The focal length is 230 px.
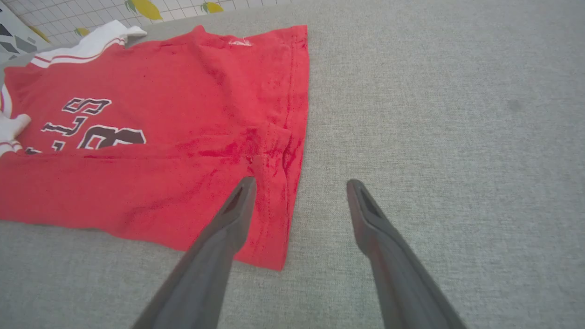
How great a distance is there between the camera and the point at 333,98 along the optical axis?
0.199 m

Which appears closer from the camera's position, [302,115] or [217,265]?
[217,265]

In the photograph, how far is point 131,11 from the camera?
0.830 m

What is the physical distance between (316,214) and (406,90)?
130mm

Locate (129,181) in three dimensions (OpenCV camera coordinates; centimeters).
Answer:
(-13.4, 1.4, 18.7)

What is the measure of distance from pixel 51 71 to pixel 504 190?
51.4 cm

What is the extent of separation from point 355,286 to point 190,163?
14.5 centimetres

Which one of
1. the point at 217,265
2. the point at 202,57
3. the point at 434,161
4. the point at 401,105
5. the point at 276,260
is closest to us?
the point at 217,265

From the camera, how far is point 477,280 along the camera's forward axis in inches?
4.87

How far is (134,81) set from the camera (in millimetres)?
258

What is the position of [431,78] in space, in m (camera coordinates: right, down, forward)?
(0.119, -0.073, 0.194)

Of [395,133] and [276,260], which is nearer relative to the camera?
[276,260]

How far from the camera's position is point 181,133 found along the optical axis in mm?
203

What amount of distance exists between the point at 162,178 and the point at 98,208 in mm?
54

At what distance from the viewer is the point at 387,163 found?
16.1 cm

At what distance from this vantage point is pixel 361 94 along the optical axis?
7.72 inches

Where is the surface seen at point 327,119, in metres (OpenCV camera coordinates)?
(0.029, -0.037, 0.188)

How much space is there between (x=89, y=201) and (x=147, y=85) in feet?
0.444

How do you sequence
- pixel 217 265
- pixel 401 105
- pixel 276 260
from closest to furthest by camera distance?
pixel 217 265 → pixel 276 260 → pixel 401 105

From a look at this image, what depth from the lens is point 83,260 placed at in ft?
0.555

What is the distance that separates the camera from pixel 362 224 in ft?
0.282

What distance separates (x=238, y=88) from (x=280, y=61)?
0.054 metres
